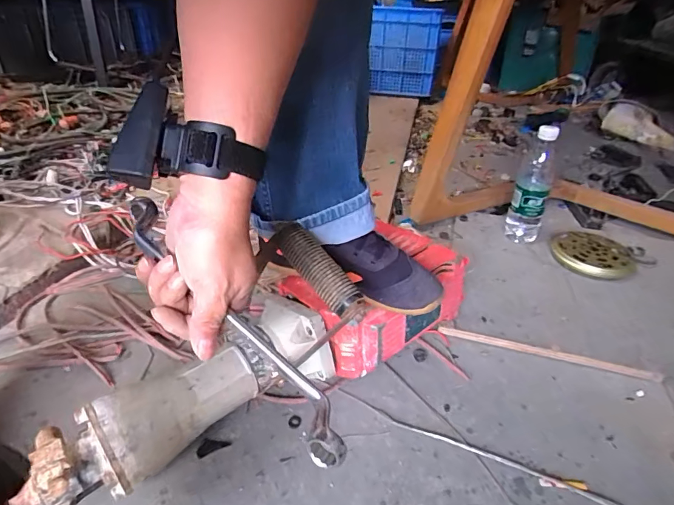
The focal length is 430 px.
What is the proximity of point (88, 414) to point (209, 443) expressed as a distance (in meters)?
0.14

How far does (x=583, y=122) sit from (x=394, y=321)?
6.613ft

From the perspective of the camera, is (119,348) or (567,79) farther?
(567,79)

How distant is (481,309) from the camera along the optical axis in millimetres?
699

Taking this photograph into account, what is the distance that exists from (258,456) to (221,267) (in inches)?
11.74

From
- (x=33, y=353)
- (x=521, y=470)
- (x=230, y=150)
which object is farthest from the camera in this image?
(x=33, y=353)

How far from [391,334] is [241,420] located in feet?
0.70

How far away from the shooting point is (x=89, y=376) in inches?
22.46

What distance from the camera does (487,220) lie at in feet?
3.31

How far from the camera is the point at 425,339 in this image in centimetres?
65.2

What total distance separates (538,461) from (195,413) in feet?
1.27

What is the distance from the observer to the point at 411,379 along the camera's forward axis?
0.58 metres

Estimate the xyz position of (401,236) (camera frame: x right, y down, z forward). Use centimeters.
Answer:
(9.9, -2.5, 66.0)

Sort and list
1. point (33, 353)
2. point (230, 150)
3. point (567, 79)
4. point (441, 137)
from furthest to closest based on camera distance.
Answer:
point (567, 79) > point (441, 137) > point (33, 353) > point (230, 150)

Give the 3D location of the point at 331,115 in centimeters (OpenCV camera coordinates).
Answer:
(-0.5, -13.8, 42.7)

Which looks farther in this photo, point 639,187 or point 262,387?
point 639,187

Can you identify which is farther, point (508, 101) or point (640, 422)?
point (508, 101)

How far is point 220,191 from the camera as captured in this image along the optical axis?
28.7 centimetres

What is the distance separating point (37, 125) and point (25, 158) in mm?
412

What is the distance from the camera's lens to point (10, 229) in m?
0.84

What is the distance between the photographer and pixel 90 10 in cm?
180.2

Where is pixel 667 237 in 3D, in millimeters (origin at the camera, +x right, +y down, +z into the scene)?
(769, -36, 994)

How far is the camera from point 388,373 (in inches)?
23.46
